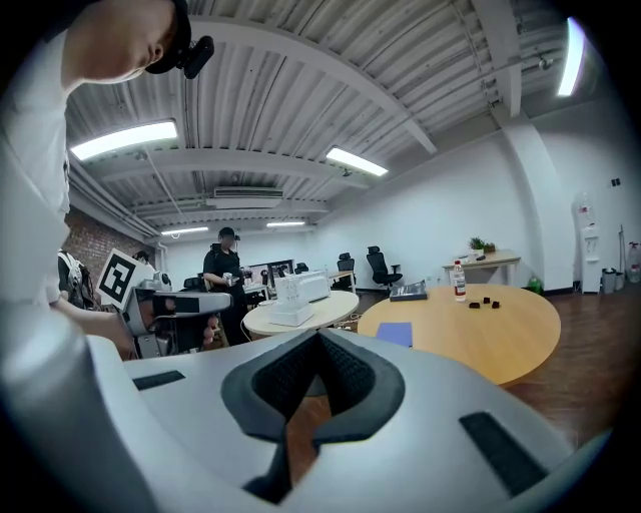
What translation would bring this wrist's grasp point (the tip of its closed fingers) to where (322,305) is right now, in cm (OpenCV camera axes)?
(3.3, 36.6, 110.8)

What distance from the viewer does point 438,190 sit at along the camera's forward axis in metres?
2.295

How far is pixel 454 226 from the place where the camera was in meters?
2.180

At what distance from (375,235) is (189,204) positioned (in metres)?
4.263

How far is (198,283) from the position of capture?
2349 millimetres

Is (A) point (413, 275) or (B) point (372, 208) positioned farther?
(B) point (372, 208)

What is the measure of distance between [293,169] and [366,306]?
2992 mm

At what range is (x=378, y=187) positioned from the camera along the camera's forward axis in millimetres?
3358

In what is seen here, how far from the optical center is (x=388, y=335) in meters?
0.578

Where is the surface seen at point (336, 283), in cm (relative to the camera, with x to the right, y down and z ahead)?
(46.4, 77.7, 403.8)

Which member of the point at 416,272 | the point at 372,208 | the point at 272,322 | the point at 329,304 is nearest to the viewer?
the point at 272,322

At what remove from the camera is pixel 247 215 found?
4578 mm

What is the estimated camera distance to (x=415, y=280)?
2.951 metres

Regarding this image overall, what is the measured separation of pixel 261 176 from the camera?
2822 mm

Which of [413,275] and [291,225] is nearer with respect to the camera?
[413,275]

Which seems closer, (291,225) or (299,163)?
(299,163)

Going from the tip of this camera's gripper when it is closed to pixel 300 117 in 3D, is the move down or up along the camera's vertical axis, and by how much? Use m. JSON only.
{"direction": "up", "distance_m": 1.888}

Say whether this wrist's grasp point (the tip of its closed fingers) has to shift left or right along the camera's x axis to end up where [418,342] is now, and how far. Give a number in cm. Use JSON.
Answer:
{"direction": "right", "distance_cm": 38.4}

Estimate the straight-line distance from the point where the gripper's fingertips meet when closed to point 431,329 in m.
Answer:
0.693

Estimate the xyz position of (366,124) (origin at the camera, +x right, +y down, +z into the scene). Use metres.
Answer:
(0.718, -1.973, 1.837)

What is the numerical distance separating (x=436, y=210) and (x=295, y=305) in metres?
2.994

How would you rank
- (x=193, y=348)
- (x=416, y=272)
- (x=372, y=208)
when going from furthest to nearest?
1. (x=372, y=208)
2. (x=416, y=272)
3. (x=193, y=348)

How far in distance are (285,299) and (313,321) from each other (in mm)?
403

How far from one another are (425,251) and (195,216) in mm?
5940

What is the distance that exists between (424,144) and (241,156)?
2.947 meters

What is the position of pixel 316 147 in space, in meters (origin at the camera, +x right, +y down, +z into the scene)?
(-0.031, -1.828, 2.289)

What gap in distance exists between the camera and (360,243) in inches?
162.12
